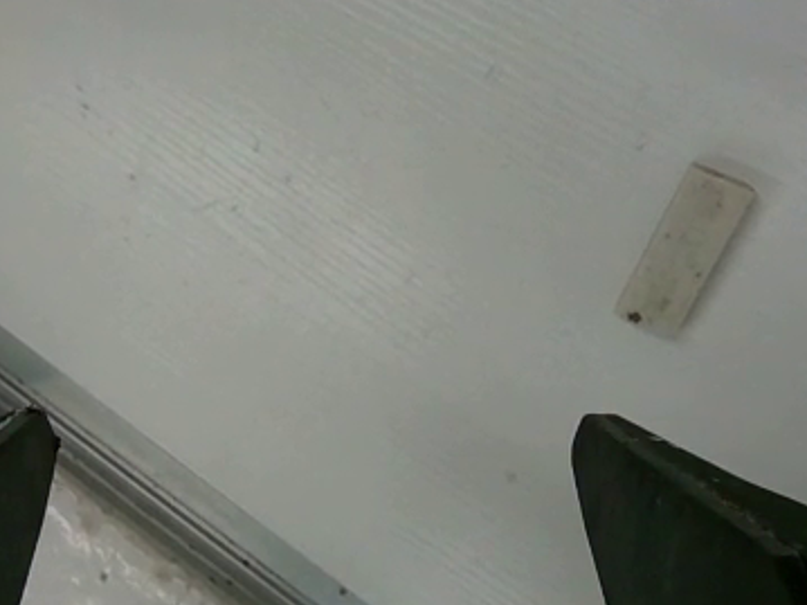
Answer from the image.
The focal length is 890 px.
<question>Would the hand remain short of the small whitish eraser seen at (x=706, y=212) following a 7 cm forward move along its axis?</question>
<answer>yes</answer>
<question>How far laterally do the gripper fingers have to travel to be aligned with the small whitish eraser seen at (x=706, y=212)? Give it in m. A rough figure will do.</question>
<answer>right 0.12 m</answer>
